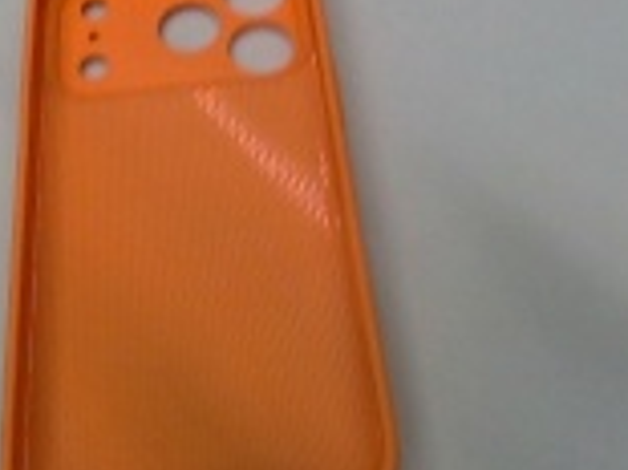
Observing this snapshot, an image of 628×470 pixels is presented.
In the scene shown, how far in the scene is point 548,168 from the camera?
20.5cm

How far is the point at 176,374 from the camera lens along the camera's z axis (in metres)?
0.181

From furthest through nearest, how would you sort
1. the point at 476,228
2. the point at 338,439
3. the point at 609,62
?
the point at 609,62 → the point at 476,228 → the point at 338,439

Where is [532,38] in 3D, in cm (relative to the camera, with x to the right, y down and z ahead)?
(5.3, -4.9, 22.3)

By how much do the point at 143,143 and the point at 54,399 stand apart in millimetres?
64

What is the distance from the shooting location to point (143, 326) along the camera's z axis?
0.186 meters

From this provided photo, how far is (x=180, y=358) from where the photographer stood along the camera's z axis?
183 millimetres

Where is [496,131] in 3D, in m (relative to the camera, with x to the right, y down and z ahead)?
(0.041, -0.024, 0.210)

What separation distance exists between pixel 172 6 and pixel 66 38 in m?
0.029

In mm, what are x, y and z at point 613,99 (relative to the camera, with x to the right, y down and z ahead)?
(68, -32, 214)

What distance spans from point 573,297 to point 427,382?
3.5 cm

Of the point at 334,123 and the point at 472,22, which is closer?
the point at 334,123

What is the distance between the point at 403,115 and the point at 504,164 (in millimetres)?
26

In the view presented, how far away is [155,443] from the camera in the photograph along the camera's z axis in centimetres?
17.5

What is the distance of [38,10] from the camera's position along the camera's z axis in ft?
0.726

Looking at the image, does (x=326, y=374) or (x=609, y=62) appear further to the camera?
(x=609, y=62)

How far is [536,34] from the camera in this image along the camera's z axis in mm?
223

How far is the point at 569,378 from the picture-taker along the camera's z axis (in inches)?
7.21

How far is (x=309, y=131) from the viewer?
20.8 centimetres

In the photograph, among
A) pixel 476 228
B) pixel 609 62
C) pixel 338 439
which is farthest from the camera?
pixel 609 62

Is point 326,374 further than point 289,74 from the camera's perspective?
No

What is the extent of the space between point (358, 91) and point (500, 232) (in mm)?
48

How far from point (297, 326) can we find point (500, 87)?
7.8 cm
